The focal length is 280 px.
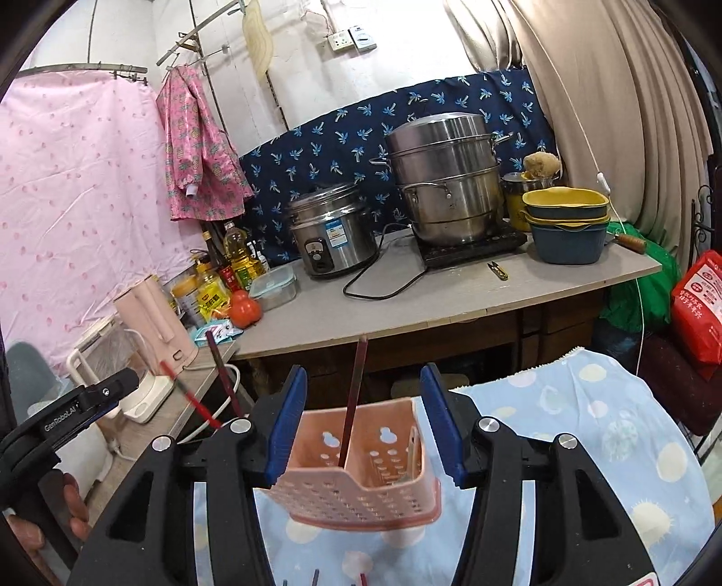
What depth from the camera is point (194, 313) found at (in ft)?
2.592

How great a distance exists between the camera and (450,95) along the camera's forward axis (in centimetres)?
73.7

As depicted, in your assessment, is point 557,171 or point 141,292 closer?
point 141,292

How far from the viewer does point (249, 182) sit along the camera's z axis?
99.6 cm

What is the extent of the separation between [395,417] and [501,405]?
176 mm

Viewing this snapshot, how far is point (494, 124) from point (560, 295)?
26.54 inches

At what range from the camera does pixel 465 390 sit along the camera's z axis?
376mm

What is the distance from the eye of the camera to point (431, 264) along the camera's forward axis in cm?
67.7

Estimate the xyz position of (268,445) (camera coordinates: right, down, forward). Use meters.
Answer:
(-0.027, 0.041, 0.069)

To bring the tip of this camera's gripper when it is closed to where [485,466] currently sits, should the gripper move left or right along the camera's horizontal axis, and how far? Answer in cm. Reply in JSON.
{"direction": "right", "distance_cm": 3.1}

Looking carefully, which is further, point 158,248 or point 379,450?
point 158,248

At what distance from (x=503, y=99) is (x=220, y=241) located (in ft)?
3.872

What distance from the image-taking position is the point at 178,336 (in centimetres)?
57.2

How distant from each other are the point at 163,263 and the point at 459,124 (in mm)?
1046

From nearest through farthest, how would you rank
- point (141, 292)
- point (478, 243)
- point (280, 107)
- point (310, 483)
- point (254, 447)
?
1. point (254, 447)
2. point (310, 483)
3. point (141, 292)
4. point (478, 243)
5. point (280, 107)

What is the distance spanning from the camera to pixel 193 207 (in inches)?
34.06

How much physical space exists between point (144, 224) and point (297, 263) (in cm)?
65.7

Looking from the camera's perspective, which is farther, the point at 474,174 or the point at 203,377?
the point at 474,174

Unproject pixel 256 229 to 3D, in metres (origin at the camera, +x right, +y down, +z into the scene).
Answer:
(-0.458, -0.320, 1.121)

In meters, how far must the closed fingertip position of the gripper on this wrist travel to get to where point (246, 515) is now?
0.091

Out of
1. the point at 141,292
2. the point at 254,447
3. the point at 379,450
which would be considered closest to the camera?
the point at 254,447

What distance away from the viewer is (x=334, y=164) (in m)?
0.927

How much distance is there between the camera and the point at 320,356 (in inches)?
28.89

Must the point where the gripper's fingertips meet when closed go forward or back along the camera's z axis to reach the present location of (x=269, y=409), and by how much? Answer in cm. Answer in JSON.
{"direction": "back", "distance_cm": 4.5}

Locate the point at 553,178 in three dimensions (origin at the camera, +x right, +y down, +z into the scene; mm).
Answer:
(552, -363, 612)

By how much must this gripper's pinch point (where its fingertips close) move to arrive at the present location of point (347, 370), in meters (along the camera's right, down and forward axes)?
(-0.045, 0.149, 0.629)

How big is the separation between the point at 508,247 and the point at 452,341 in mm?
276
